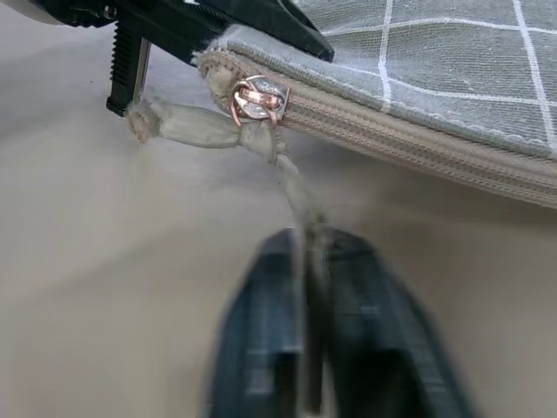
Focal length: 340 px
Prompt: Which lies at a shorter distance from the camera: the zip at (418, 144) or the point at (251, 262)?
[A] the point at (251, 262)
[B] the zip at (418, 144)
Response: B

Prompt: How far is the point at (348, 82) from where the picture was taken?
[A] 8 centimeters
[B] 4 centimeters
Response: A

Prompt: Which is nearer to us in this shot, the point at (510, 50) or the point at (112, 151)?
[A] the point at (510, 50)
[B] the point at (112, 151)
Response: A

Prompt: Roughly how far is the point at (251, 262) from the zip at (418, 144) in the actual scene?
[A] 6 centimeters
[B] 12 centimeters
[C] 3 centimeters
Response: A

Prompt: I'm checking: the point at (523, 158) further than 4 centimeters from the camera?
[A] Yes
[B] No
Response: A

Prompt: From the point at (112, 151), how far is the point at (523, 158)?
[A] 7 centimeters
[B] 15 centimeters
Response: B

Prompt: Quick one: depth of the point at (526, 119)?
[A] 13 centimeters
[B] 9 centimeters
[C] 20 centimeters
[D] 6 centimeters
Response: B

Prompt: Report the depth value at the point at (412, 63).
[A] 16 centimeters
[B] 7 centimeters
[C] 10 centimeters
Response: C

